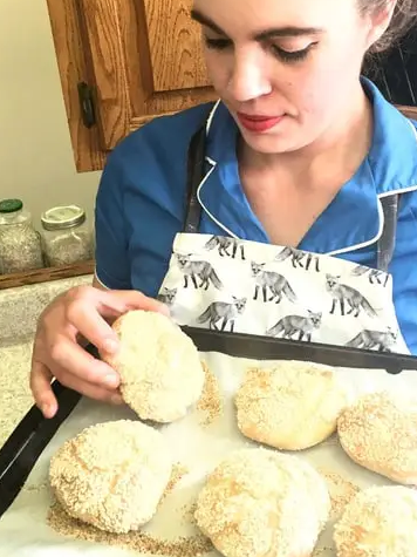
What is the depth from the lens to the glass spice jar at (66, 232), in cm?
150.2
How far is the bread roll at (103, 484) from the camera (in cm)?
69.0
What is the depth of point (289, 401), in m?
0.757
